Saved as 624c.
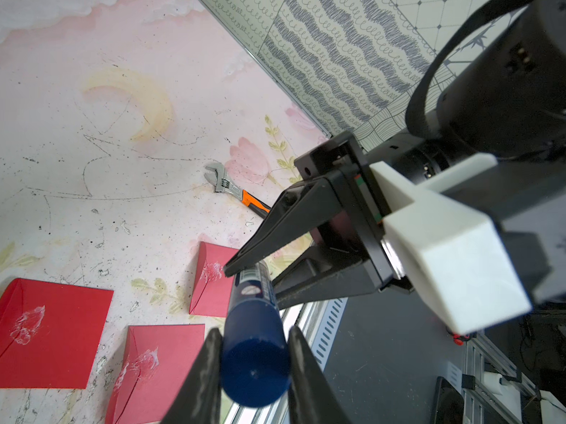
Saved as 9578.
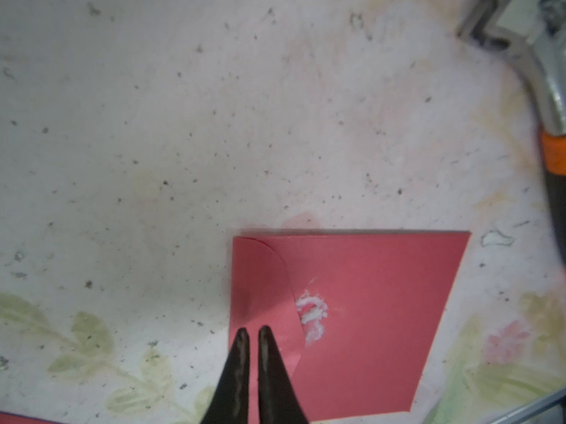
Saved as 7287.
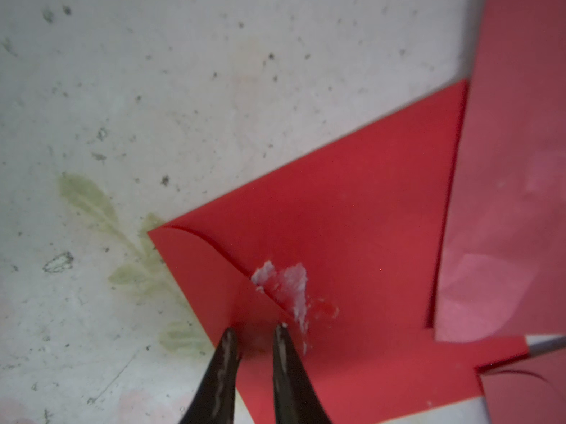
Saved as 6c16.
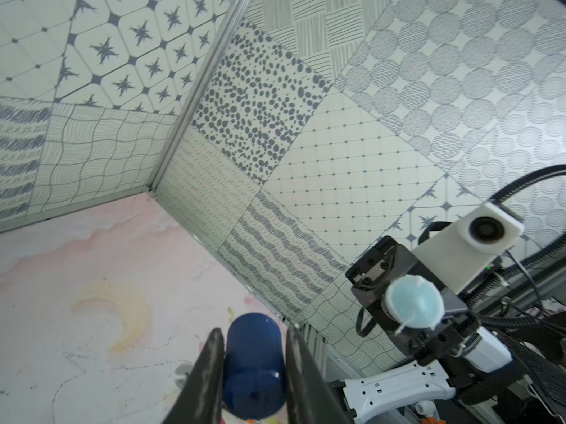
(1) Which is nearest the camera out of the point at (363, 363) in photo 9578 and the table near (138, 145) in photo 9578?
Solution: the table near (138, 145) in photo 9578
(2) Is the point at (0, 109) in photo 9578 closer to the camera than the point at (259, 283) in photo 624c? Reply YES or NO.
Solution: YES
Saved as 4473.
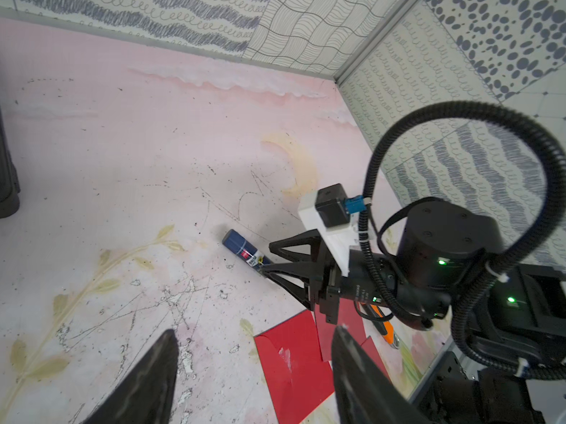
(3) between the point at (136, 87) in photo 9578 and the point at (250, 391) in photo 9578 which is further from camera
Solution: the point at (250, 391) in photo 9578
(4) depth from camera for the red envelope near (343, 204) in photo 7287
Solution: about 3.1 in
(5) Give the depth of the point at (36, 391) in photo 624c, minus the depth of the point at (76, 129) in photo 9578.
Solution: 7.3 in
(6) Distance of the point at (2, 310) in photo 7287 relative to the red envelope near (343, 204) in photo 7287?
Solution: about 5.7 in
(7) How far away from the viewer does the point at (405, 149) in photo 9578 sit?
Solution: about 4.0 in
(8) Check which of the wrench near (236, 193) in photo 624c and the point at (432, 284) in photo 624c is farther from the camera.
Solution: the wrench near (236, 193) in photo 624c
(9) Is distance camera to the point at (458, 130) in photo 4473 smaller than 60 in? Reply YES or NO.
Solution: YES
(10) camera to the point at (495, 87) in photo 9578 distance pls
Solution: about 4.0 in
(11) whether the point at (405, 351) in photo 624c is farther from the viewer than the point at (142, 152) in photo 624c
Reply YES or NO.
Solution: YES
